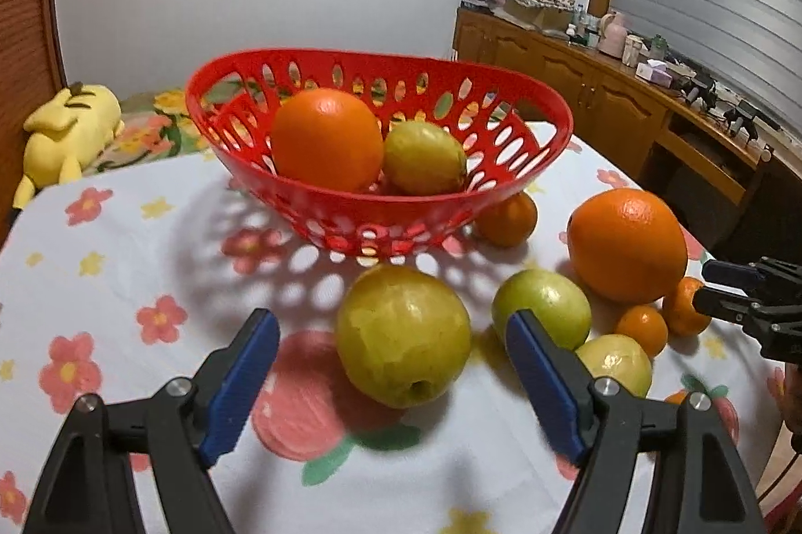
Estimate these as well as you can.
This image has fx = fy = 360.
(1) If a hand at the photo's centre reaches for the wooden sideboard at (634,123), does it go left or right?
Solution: right
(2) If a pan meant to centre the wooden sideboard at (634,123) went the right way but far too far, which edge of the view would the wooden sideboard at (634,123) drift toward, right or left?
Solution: left
